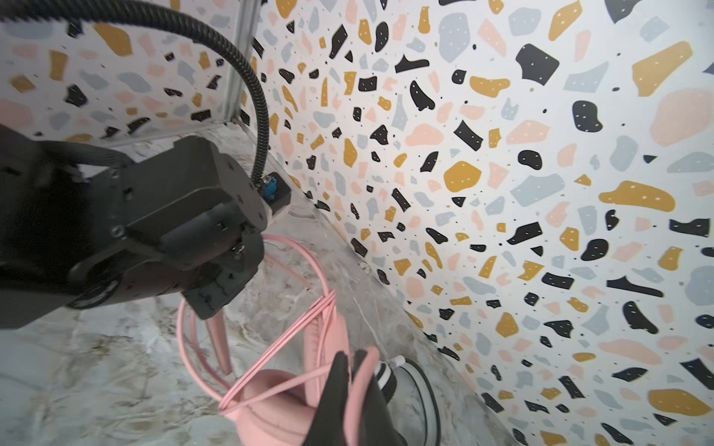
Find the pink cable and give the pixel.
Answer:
(277,346)

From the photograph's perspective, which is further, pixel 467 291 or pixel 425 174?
pixel 467 291

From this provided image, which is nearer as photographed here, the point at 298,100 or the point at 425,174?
the point at 425,174

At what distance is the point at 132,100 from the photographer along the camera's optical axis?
547 millimetres

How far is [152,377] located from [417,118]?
1.924 feet

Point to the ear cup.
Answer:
(270, 409)

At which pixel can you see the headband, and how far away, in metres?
[360,396], 0.071 metres

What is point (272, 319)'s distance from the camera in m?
0.486

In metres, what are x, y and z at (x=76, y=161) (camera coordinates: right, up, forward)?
(-0.166, 0.033, 0.151)

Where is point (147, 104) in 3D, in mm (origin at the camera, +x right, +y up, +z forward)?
(-469, 249, 576)

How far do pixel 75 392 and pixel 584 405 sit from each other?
864mm

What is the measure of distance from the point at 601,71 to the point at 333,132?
45.8 cm

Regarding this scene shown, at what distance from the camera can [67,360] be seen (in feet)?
1.091

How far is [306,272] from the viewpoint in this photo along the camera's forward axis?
22.72 inches

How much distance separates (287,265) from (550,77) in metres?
0.556

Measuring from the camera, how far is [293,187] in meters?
0.704

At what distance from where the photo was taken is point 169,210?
0.451 ft

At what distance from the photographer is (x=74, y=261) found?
131 mm

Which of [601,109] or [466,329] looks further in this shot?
[466,329]

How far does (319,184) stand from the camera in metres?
0.688
